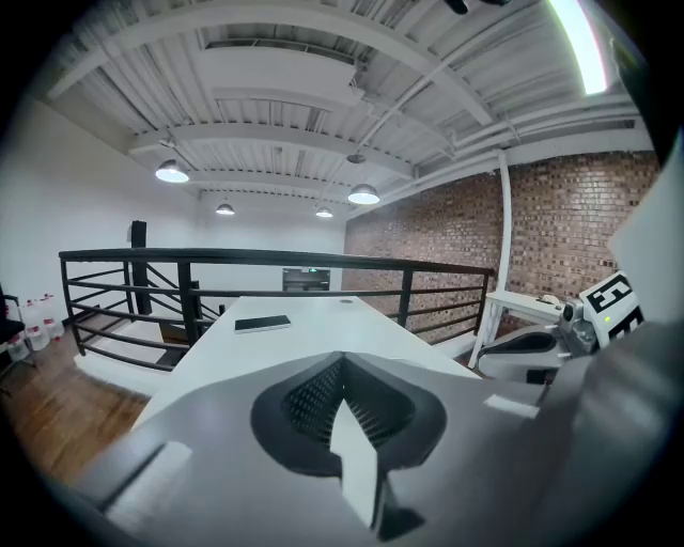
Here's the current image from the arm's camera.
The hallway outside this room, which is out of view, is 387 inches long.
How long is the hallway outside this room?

The hallway is 387 inches long.

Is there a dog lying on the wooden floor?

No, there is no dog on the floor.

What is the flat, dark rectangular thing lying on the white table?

It looks like a phone lying flat on the table.

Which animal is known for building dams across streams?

Beavers are known for building dams across streams.

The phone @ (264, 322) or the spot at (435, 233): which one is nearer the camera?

That's the phone @ (264, 322).

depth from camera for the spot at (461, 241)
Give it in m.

2.15 m.

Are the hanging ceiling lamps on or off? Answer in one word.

On

